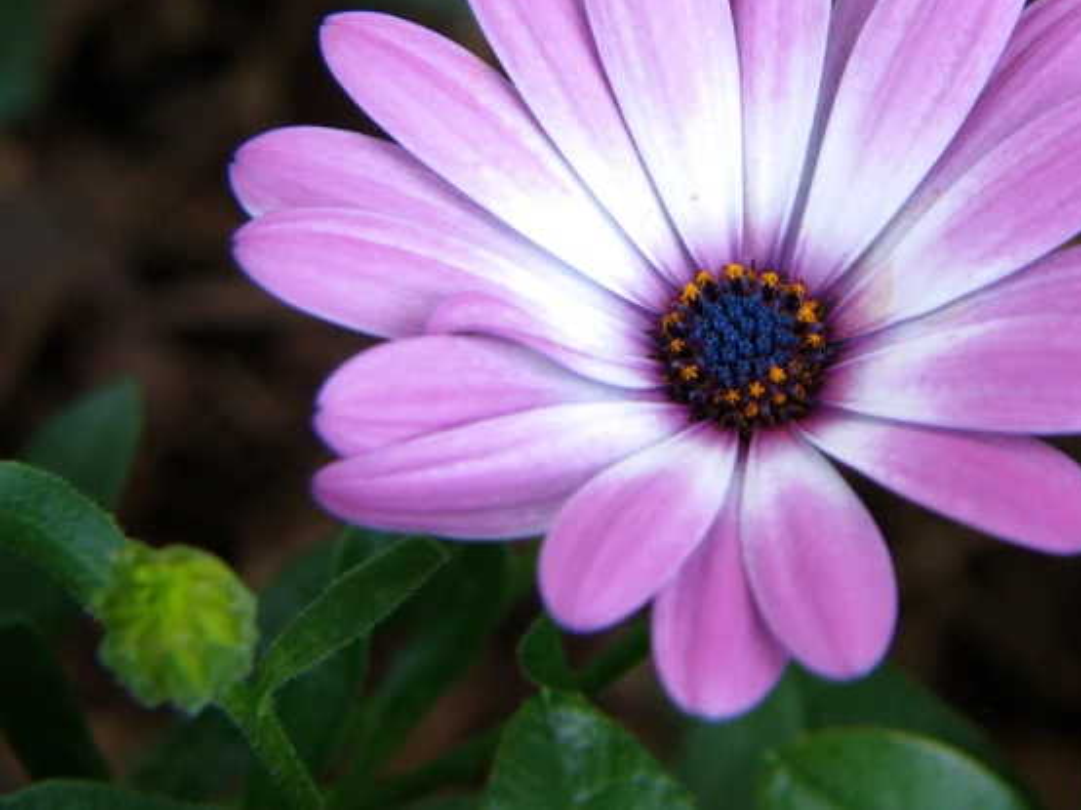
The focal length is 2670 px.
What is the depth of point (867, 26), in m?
0.166
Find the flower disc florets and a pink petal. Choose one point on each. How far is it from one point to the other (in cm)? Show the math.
Flower disc florets: at (746, 348), depth: about 17.5 cm
Pink petal: at (779, 8), depth: about 16.7 cm
Offset across the image: about 2.2 cm
Depth offset = 17.5 - 16.7 = 0.8 cm
Distance = sqrt(offset across the image^2 + depth offset^2) = sqrt(2.2^2 + 0.8^2) = 2.3 cm
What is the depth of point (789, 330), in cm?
18.0
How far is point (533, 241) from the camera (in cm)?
16.7
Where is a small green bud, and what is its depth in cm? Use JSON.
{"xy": [176, 625], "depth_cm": 14.4}
